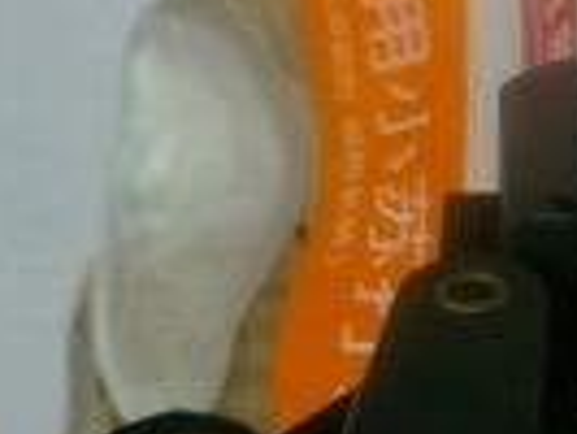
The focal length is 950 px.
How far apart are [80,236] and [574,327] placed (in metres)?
0.199

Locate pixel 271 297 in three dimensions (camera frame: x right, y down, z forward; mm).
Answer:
(-3, 18, 226)

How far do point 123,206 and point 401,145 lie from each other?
7.7cm

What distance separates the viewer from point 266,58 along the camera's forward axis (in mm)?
230

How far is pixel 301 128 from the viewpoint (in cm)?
22.3

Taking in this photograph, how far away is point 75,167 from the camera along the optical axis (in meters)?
0.269

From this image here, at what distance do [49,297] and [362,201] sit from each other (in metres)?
0.096

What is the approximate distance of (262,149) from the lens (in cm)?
22.7

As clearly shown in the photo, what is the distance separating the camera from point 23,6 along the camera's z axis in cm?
29.2

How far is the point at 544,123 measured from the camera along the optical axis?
93mm

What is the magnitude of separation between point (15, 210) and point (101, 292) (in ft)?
0.156

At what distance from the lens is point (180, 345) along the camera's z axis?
0.230 m

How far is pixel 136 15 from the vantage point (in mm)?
274

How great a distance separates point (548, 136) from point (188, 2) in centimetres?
17.7

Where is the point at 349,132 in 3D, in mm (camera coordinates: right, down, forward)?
(14, -19, 209)

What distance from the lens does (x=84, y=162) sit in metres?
0.269

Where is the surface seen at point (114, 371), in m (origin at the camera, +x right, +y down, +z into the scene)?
(-0.038, 0.034, 0.233)
